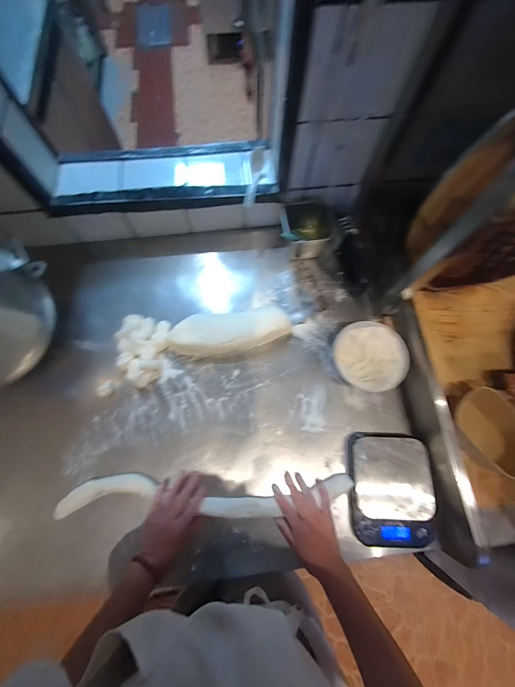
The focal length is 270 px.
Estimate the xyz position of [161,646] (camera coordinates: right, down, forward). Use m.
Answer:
(-0.089, 0.281, 0.248)

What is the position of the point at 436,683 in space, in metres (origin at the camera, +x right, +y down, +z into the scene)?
(0.649, 1.227, 0.964)

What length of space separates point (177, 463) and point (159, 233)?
574 millimetres

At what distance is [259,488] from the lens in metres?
0.537

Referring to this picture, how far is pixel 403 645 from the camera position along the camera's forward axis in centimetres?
100.7

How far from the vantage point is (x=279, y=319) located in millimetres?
630

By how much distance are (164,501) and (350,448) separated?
37.8 centimetres

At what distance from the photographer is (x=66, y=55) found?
97.6 centimetres

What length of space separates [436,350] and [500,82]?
18.97 inches

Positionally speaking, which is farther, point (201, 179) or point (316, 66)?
point (201, 179)

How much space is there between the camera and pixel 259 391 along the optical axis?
59.6 centimetres

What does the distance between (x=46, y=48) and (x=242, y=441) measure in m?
1.441

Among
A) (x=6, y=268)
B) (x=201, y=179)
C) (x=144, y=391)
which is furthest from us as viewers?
(x=201, y=179)

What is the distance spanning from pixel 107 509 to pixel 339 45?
0.862m

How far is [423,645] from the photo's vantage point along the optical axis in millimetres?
1002

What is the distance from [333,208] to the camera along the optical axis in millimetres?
639

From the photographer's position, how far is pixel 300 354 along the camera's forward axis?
61.3cm

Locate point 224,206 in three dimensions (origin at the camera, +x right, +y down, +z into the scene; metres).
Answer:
(-0.082, -0.337, 0.658)

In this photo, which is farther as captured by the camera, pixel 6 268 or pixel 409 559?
pixel 409 559

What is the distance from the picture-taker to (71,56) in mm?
989

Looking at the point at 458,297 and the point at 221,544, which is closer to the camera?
the point at 221,544

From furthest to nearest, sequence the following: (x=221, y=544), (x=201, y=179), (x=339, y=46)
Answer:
(x=201, y=179) > (x=221, y=544) > (x=339, y=46)

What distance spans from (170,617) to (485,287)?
889 mm
